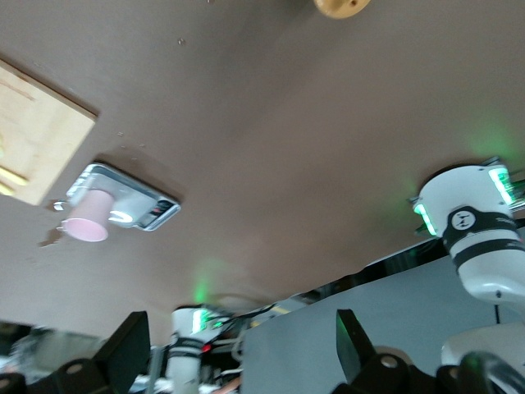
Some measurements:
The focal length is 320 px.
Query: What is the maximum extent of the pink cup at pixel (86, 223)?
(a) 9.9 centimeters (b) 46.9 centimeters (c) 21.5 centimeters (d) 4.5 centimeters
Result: (a)
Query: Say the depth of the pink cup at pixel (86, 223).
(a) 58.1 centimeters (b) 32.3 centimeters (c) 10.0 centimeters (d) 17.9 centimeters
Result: (a)
